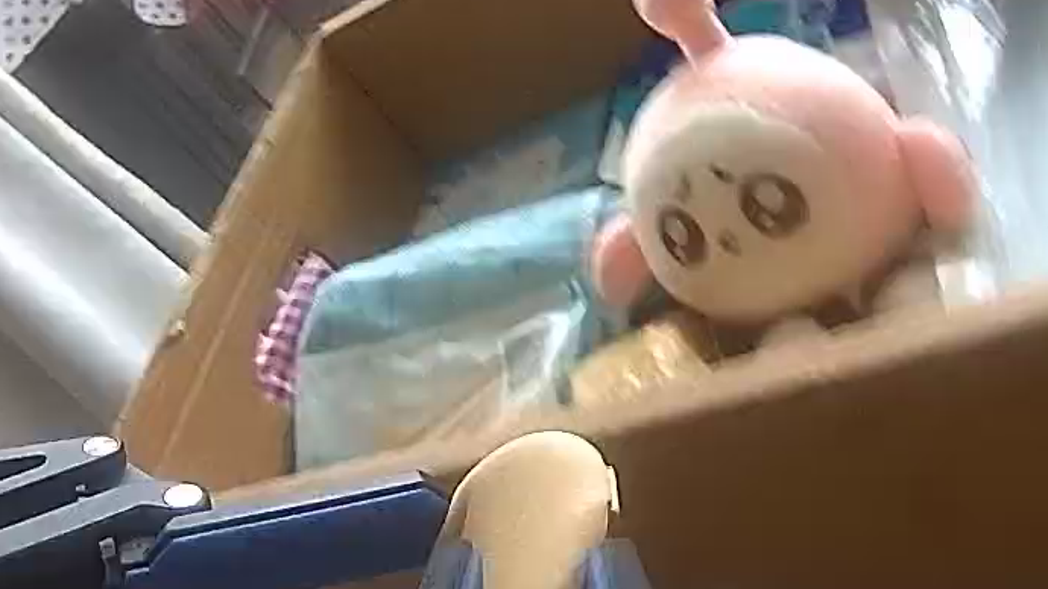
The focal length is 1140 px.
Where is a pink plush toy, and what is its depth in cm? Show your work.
Pixel: (784, 188)
Edges: (629, 135), (972, 189)
Size in the image = √((972 - 629)² + (189 - 135)²) = 347 px
Real size ≈ 10.5 cm
Depth = focal length · real size / size in the image = 1140 · 10.5 / 347 = 34.5 cm
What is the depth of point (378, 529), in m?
0.198
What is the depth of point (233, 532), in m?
0.193
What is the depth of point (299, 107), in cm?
49.3
